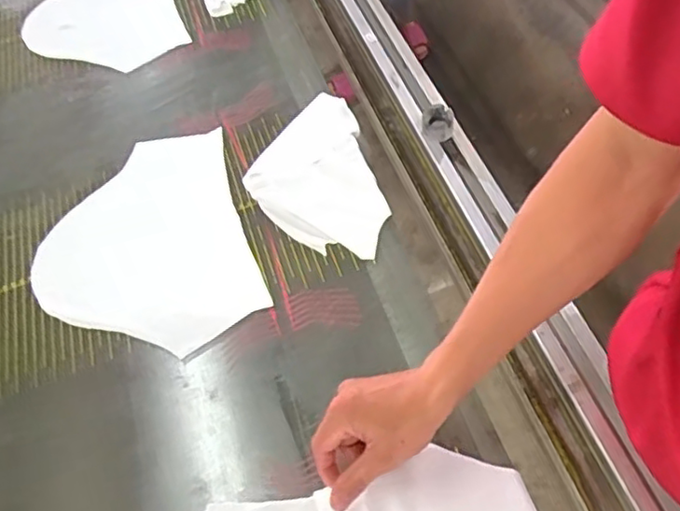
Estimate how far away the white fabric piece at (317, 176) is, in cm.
78.6
